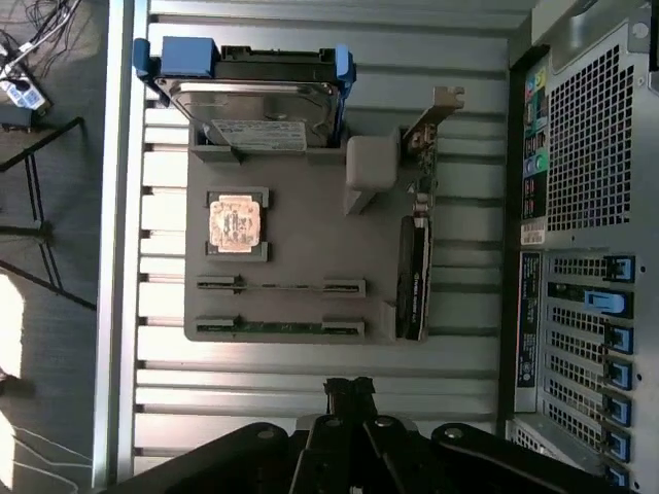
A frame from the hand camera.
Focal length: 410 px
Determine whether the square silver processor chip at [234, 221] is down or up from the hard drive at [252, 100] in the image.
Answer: Down.
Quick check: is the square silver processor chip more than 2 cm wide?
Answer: Yes.
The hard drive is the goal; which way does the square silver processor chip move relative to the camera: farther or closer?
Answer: Closer.
